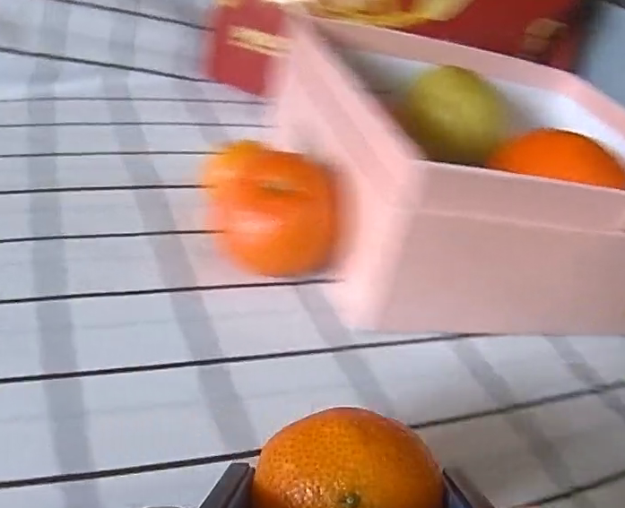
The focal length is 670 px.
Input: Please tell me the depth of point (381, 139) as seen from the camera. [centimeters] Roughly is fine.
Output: around 24 cm
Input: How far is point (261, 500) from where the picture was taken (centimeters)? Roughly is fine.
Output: around 12 cm
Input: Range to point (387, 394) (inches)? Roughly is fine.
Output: around 8 in
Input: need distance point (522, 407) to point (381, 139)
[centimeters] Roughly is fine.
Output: around 11 cm
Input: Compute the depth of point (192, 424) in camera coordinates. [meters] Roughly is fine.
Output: around 0.19 m
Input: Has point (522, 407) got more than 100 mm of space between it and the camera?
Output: yep
